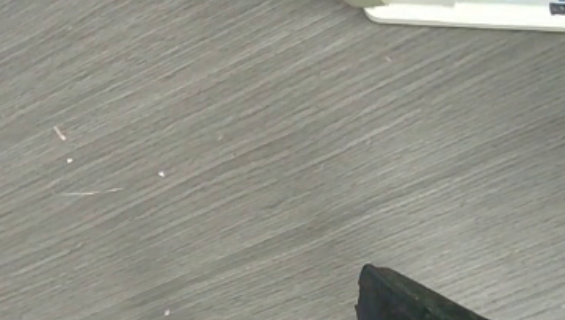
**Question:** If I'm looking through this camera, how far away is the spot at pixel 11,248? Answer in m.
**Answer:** About 0.363 m.

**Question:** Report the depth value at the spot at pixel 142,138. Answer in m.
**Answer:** I'd say 0.364 m.

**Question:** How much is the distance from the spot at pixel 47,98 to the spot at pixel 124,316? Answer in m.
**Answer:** I'd say 0.134 m.

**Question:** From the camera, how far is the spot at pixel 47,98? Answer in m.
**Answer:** Looks like 0.378 m.

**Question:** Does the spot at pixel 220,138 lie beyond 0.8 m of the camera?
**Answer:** No

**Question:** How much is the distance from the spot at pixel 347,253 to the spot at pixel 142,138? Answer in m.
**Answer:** About 0.125 m.

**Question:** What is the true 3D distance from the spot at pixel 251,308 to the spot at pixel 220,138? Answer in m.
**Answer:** About 0.089 m, straight-line.

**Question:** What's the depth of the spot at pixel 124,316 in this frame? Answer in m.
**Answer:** It's roughly 0.345 m from the lens.

